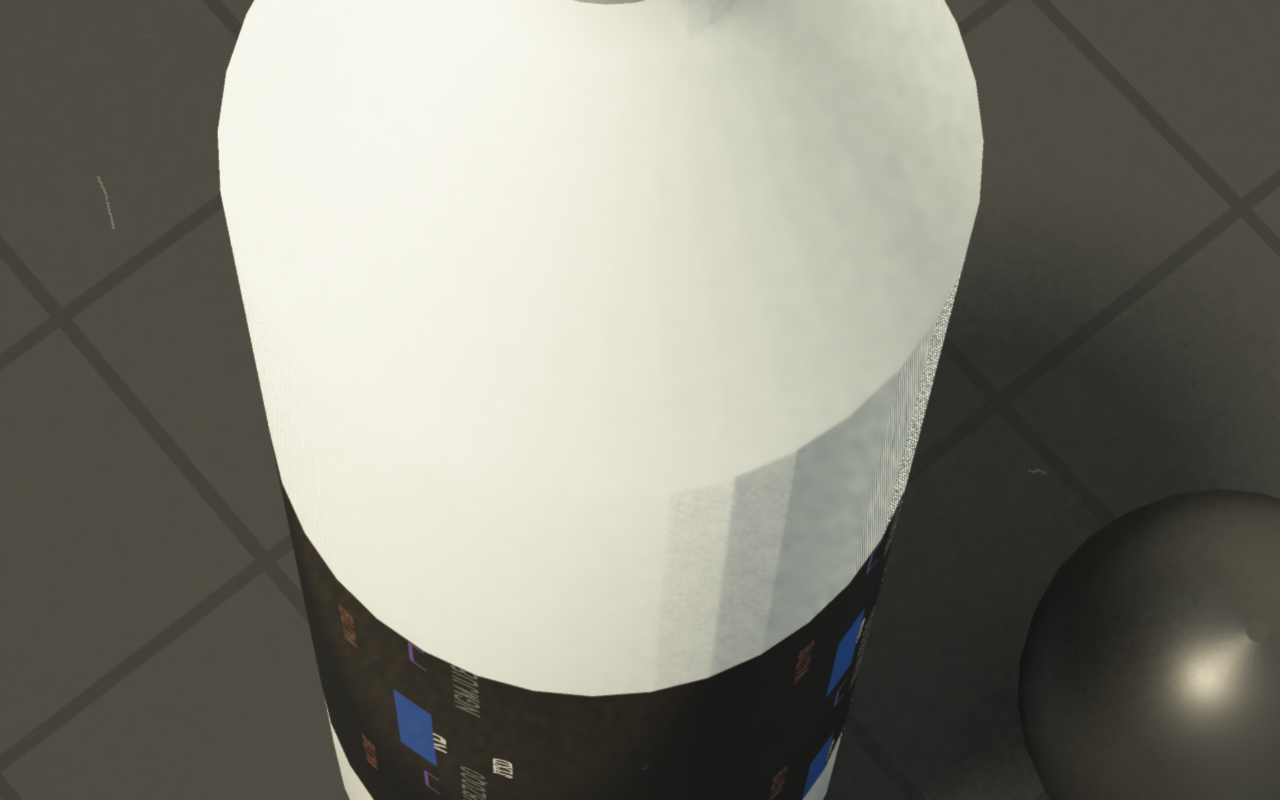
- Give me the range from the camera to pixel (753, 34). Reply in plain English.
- The estimated depth of pixel (753, 34) from the camera is 38.1 centimeters.
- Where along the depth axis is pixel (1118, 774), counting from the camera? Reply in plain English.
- From the look of it, pixel (1118, 774) is 59.1 centimeters from the camera.
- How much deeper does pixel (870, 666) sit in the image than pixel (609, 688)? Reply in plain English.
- Seen from the camera, pixel (870, 666) lies further off than pixel (609, 688) by about 16.7 centimeters.
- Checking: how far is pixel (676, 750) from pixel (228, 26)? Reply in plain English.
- The distance of pixel (676, 750) from pixel (228, 26) is about 22.6 centimeters.
